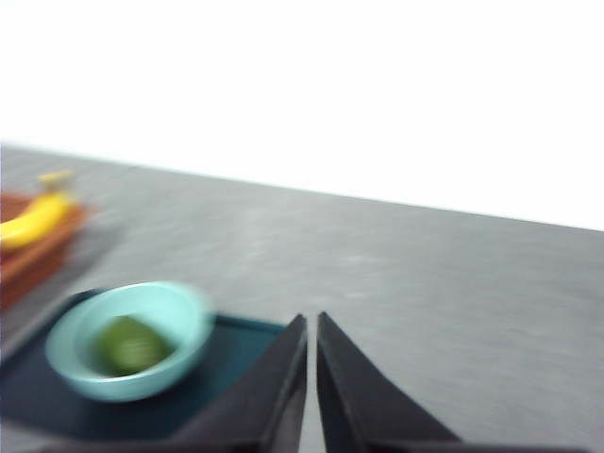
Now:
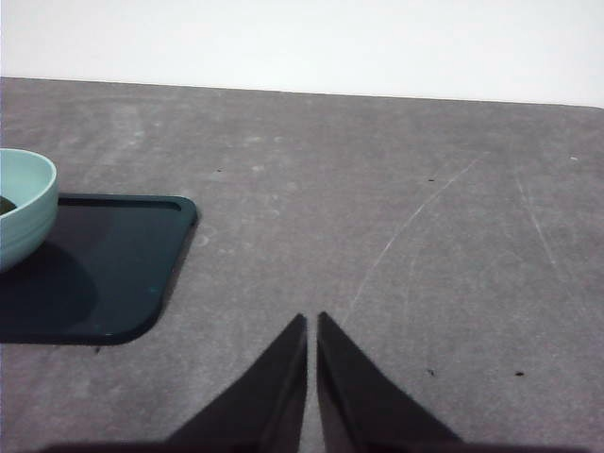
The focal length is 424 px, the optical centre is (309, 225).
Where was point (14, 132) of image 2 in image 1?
[163, 233]
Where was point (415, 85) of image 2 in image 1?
[512, 208]
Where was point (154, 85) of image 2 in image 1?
[272, 186]
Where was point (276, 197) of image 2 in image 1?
[369, 333]
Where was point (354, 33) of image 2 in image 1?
[455, 160]
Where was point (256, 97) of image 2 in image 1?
[358, 207]
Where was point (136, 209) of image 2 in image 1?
[254, 333]
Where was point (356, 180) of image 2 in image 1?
[444, 322]
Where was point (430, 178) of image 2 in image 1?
[517, 329]
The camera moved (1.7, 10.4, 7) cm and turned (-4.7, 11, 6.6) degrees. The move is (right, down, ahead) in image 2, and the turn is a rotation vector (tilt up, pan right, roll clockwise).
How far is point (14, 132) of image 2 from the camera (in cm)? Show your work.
Match in image 1: (163, 233)
Lens distortion: small
Corrected for the turn = (163, 233) rotated by (4.7, -11, -6.6) degrees = (64, 221)
Shift in y = 221 - 132 = 89 px
Pixels from centre = 221 - 225 = -4 px
Depth = (focal length × move down - pixels from centre × move ahead) / shift = (424 × 10.4 - (-4) × 7) / 89 = (4409.6 - (-28)) / 89 = 4437.6 / 89 = 49.9 cm
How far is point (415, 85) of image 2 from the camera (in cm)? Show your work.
Match in image 1: (512, 208)
Lens distortion: small
Corrected for the turn = (512, 208) rotated by (4.7, -11, -6.6) degrees = (416, 158)
Shift in y = 158 - 85 = 73 px
Pixels from centre = 158 - 225 = -67 px
Depth = (focal length × move down - pixels from centre × move ahead) / shift = (424 × 10.4 - (-67) × 7) / 73 = (4409.6 - (-469)) / 73 = 4878.6 / 73 = 66.8 cm
